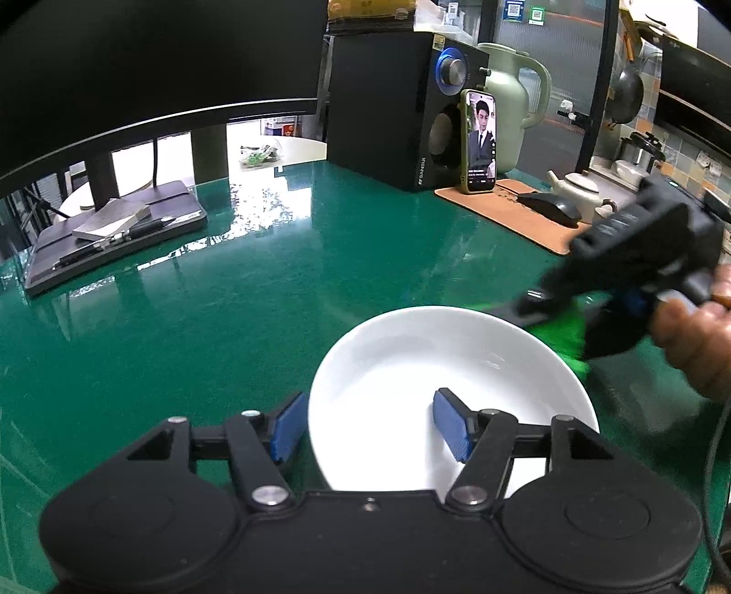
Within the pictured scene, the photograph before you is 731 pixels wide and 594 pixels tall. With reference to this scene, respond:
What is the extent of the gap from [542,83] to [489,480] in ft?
2.228

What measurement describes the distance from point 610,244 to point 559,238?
0.293 metres

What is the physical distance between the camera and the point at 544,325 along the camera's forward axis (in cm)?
16.5

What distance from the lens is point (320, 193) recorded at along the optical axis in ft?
1.368

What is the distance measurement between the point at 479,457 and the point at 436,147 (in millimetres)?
460

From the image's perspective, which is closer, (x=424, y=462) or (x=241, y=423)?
(x=241, y=423)

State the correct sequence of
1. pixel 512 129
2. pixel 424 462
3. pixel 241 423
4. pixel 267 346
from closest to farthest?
pixel 241 423
pixel 424 462
pixel 267 346
pixel 512 129

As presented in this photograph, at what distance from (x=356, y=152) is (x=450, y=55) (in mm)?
213

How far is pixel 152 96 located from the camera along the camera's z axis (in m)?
0.229

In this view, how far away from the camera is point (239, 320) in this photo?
8.63 inches

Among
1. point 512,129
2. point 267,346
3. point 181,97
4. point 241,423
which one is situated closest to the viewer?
point 241,423

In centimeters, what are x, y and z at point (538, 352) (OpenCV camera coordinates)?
(7.9, 1.7, 14.6)

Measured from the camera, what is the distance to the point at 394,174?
45.3 cm

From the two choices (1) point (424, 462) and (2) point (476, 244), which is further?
(2) point (476, 244)

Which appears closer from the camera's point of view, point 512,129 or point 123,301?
point 123,301

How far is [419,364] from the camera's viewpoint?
0.526ft

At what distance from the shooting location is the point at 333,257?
293mm

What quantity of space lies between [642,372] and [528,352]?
170 millimetres

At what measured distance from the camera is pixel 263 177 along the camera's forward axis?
1.507 feet

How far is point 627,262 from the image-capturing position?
14.0 cm

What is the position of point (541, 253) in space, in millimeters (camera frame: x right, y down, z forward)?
(194, -72, 351)

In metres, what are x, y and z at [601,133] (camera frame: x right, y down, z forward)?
(1.098, -0.876, 1.179)

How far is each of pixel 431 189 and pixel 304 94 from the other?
8.96 inches
